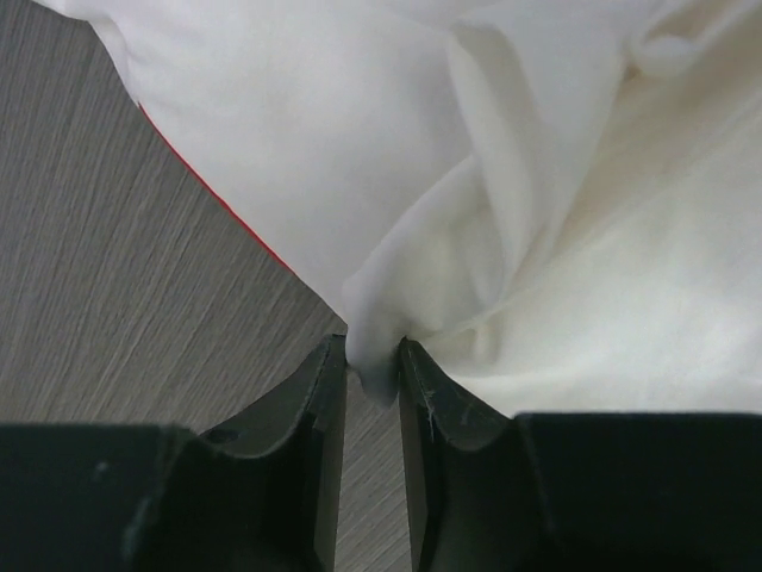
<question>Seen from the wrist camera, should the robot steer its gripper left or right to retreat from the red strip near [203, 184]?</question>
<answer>Right</answer>
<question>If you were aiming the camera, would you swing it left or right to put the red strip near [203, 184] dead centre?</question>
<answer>Left</answer>
